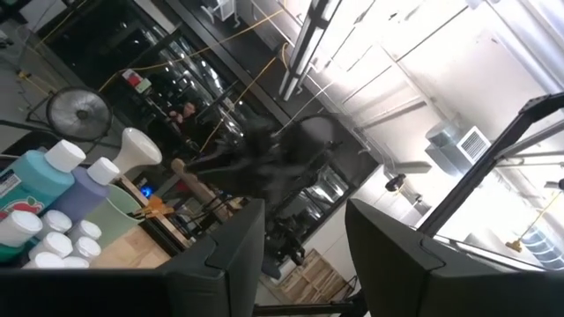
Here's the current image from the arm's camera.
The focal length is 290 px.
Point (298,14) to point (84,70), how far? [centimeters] 318.9 centimeters.
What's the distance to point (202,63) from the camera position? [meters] 4.495 meters.
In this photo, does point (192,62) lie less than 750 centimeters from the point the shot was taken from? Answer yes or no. Yes.
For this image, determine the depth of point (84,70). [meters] 4.124 meters.
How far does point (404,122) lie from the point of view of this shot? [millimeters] 3528 millimeters.
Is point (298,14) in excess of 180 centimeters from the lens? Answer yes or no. Yes.
